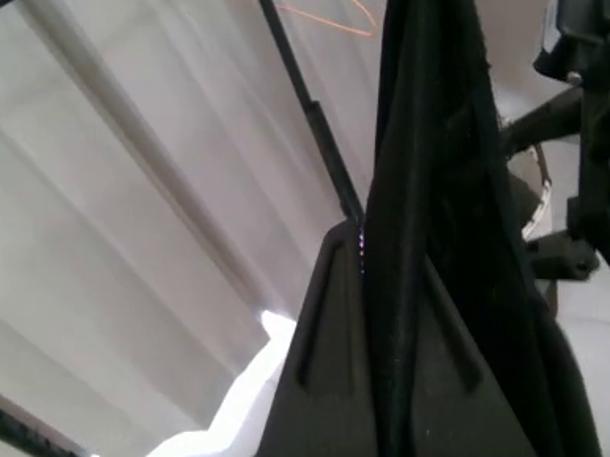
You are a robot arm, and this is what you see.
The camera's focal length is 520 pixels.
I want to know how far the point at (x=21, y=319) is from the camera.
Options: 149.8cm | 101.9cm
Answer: 101.9cm
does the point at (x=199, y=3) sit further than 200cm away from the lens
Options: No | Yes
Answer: No
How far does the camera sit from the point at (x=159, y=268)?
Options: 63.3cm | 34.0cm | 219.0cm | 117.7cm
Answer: 117.7cm
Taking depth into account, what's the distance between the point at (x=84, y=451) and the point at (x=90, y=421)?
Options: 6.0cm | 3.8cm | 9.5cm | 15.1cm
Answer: 9.5cm
